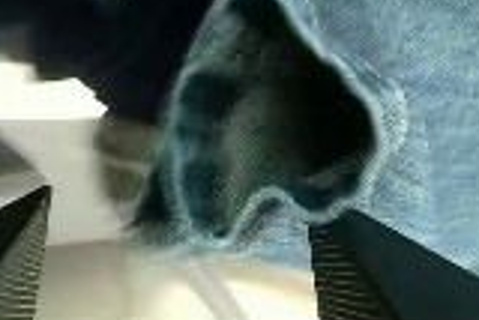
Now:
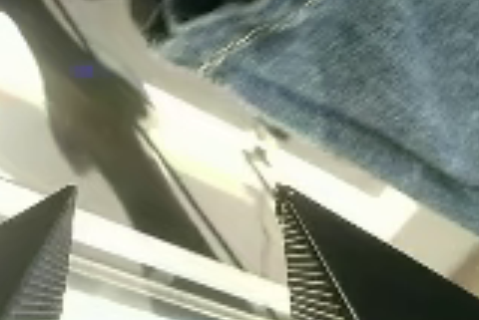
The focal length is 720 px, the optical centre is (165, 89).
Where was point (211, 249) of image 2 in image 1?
out of view
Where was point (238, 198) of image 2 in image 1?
out of view
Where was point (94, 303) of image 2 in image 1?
out of view
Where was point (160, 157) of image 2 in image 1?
out of view
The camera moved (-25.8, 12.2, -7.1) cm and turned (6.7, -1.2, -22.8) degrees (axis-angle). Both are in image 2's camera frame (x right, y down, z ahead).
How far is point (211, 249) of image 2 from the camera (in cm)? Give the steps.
Match in image 1: out of view, so can't triangulate
Estimated depth ≈ 28.9 cm
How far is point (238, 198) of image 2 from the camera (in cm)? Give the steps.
Match in image 1: out of view, so can't triangulate
Estimated depth ≈ 27.9 cm
